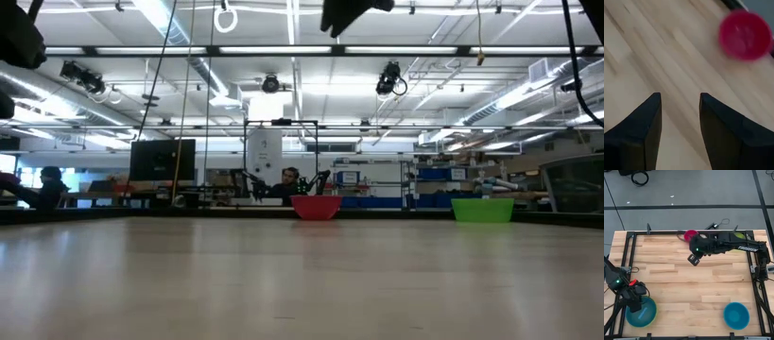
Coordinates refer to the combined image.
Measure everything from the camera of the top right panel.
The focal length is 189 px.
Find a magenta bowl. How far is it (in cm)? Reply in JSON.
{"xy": [746, 35], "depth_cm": 41.5}
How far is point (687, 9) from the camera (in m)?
0.451
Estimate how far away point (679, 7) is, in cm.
45.0
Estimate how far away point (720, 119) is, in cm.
7.4
